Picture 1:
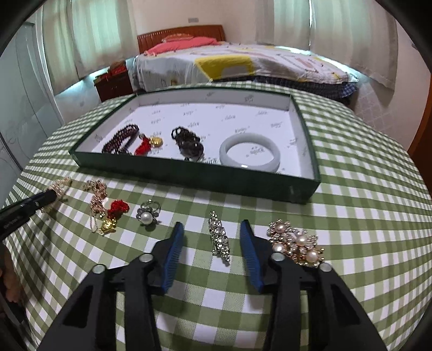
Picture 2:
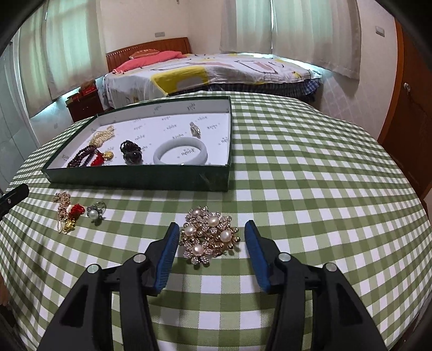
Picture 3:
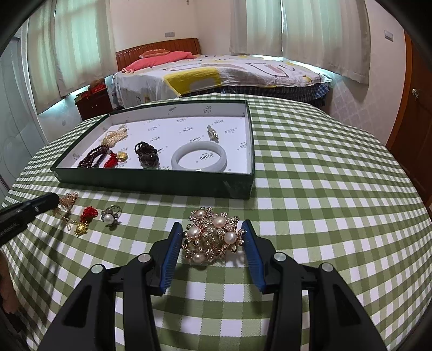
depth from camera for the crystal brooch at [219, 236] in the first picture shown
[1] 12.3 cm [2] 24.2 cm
1
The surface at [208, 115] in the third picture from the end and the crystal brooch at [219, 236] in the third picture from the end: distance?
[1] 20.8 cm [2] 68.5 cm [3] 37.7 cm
1
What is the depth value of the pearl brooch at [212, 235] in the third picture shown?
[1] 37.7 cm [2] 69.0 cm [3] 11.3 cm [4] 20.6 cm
3
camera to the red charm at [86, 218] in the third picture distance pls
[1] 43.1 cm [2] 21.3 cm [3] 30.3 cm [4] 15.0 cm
4
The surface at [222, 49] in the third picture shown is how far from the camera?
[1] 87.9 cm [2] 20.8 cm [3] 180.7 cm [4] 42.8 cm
3
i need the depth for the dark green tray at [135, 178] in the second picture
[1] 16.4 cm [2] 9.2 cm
1
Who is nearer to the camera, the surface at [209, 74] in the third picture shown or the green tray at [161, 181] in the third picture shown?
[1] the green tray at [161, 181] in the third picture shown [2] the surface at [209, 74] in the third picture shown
1
